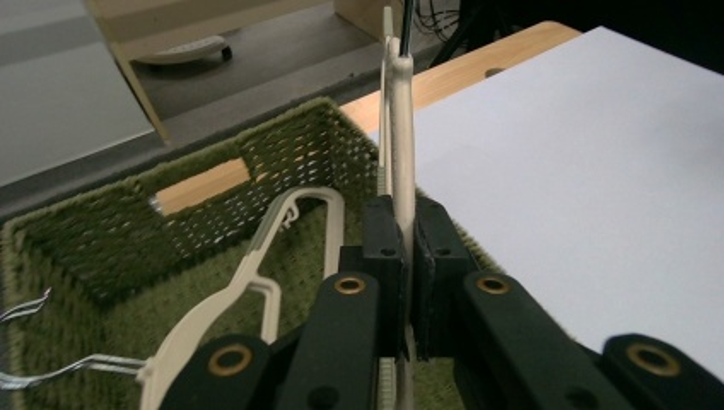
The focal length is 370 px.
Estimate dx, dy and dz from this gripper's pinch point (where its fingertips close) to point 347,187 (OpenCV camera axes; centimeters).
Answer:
(-2.5, -2.6, 26.3)

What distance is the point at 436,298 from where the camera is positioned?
78mm

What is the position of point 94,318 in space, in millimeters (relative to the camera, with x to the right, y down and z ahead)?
(-224, 95, 308)

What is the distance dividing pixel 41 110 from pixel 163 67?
29.71 inches

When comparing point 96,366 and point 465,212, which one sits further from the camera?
point 465,212

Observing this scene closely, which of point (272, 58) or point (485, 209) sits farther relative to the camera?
point (272, 58)

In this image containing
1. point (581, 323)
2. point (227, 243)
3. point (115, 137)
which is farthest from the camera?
point (115, 137)

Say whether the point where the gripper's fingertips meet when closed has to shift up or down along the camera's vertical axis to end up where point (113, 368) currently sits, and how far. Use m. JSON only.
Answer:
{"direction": "down", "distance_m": 0.091}

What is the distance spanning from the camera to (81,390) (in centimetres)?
23.8

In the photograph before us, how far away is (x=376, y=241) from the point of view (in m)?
0.08

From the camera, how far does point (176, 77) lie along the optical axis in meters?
1.70

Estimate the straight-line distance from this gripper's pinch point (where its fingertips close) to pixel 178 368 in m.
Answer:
0.19

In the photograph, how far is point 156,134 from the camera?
136.3cm

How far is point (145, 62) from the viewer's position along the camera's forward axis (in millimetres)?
1676

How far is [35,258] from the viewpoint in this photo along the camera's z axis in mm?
255

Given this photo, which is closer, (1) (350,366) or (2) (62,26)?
(1) (350,366)

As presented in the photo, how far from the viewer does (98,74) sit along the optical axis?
113.4cm

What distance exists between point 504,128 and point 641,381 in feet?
1.60

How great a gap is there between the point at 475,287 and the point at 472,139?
442mm

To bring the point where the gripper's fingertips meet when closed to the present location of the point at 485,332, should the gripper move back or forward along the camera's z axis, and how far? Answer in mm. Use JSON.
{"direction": "back", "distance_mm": 55}

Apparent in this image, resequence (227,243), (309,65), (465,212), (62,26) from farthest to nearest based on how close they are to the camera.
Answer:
(309,65), (62,26), (465,212), (227,243)

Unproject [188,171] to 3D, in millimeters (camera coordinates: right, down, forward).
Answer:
(-141, -27, 299)

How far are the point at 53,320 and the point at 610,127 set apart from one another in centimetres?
62.3

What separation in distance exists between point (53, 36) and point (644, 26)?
164.4 cm

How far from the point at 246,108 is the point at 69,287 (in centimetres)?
136.9

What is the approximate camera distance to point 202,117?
1.51 m

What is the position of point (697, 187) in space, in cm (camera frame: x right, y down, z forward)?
(38.8, -2.1, 42.6)
